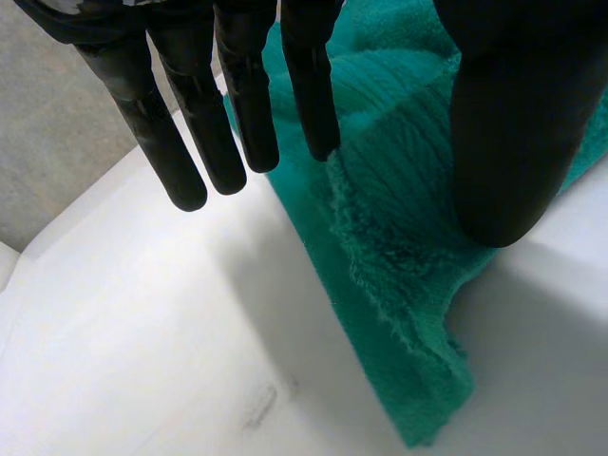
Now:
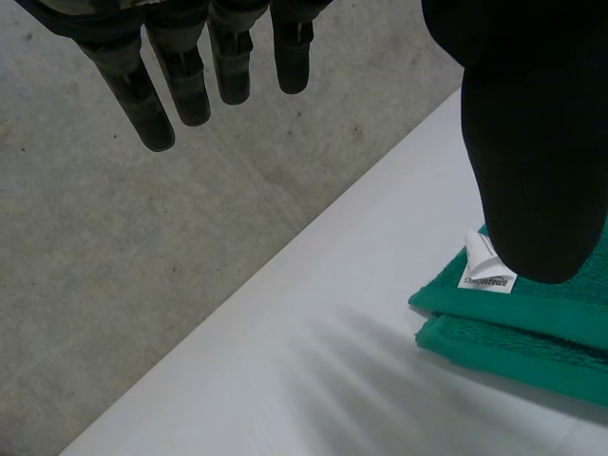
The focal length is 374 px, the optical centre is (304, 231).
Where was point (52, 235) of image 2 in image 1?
out of view
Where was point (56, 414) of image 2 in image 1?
[30, 193]
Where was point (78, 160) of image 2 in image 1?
out of view
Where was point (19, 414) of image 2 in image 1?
out of view
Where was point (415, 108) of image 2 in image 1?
out of view
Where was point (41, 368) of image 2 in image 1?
[3, 143]
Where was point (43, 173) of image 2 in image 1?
out of view
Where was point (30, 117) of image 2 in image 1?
out of view
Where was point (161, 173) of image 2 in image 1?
out of view
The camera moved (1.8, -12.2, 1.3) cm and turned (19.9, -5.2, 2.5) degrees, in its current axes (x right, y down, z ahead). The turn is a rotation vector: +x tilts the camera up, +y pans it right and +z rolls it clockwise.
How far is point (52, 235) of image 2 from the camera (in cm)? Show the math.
In image 1: out of view, so can't triangulate
Estimated depth ≈ 55.4 cm
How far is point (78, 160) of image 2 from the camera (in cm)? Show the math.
In image 1: out of view, so can't triangulate
Estimated depth ≈ 55.9 cm
